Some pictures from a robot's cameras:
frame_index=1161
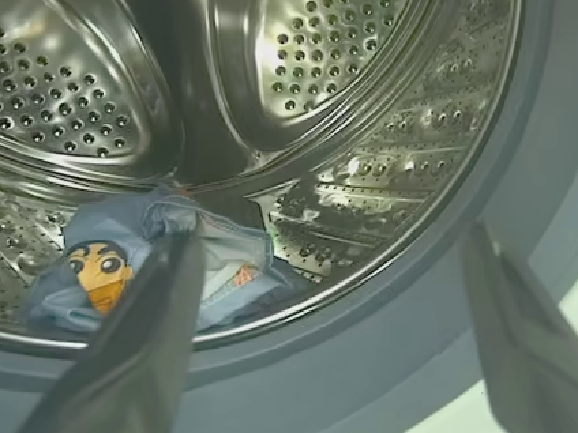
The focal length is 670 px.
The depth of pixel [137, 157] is 61.8 cm.
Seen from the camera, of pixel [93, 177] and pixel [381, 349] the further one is pixel [93, 177].
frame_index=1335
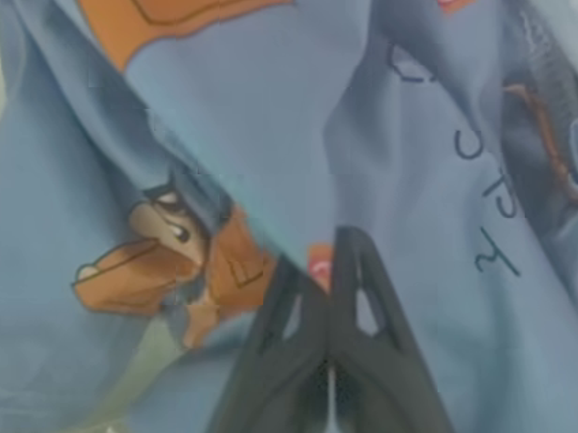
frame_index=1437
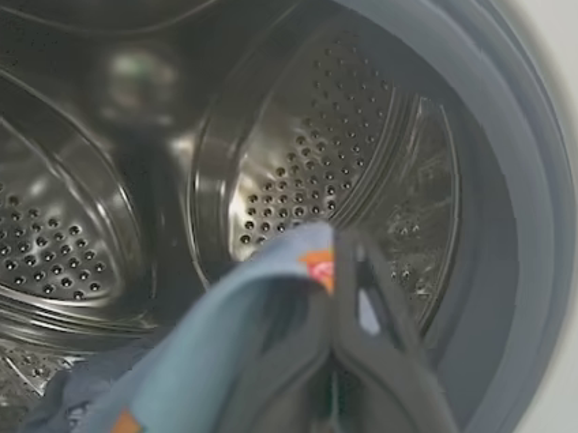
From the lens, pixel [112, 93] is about 55.3 cm away.
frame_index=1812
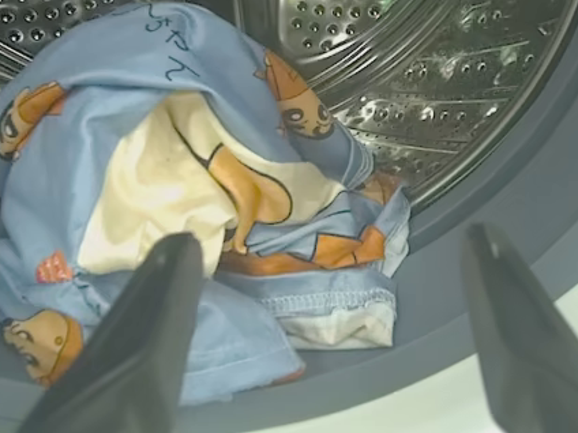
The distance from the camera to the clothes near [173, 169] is 24.0 cm.
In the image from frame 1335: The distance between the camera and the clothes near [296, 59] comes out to 9.7 cm.
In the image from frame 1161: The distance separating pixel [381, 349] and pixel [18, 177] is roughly 41.7 cm.
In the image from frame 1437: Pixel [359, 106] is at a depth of 62.8 cm.
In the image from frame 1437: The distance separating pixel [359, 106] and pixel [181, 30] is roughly 18.5 cm.
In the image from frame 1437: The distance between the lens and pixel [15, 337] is 62.3 cm.
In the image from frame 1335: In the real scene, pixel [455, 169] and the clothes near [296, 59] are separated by 3.8 cm, point to point.
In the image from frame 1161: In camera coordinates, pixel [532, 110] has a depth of 24.3 cm.
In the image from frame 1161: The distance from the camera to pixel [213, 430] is 28.0 cm.
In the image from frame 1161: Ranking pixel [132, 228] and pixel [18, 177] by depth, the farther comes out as pixel [18, 177].
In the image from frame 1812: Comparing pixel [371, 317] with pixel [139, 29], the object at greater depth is pixel [371, 317].
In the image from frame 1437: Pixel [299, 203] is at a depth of 66.0 cm.
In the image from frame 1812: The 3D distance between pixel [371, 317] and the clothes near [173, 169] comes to 10.1 cm.
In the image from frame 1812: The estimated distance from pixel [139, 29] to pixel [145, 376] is 18.1 cm.
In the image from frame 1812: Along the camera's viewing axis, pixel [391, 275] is 29.8 cm out.
